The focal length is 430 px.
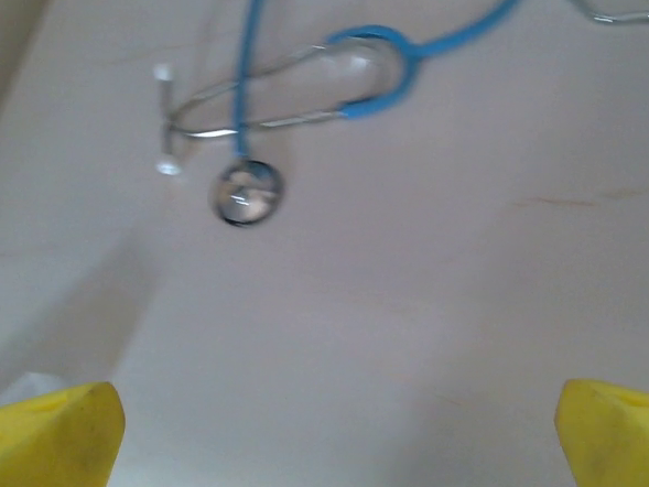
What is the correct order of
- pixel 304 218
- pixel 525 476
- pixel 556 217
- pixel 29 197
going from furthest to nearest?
pixel 29 197 → pixel 304 218 → pixel 556 217 → pixel 525 476

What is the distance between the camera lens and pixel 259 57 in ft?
1.043

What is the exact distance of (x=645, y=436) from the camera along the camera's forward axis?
2.67 inches

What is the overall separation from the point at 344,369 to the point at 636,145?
0.666 feet

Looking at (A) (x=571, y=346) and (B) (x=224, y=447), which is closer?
(A) (x=571, y=346)

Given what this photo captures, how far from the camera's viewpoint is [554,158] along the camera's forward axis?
0.801ft

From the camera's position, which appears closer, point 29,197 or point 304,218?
point 304,218

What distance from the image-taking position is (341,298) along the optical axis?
9.67 inches

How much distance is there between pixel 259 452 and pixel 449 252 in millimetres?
148

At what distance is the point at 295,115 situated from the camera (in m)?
0.293

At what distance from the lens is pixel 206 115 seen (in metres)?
0.311

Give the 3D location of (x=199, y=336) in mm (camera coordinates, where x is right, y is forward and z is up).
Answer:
(-74, 258, -55)

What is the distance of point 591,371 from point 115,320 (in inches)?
10.65

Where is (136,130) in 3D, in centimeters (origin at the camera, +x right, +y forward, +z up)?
(-14.0, 32.3, 8.4)

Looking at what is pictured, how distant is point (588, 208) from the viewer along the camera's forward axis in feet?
0.756

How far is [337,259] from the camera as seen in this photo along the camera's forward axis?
254mm

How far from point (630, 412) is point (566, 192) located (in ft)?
0.628
